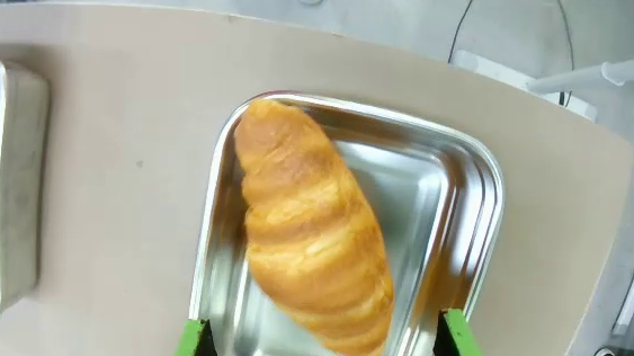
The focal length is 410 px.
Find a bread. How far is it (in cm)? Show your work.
Pixel: (317, 250)
Endpoints: (248, 245), (374, 218)
Apparent size = √((374 − 248)² + (245 − 218)²) = 129 px
Actual size ≈ 5.2 cm
Distance from the camera = focal length × actual size ÷ apparent size = 410 × 5.2 ÷ 129 = 16.5 cm
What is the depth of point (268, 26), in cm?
20.4
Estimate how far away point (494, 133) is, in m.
0.204
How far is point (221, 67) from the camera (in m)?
0.212
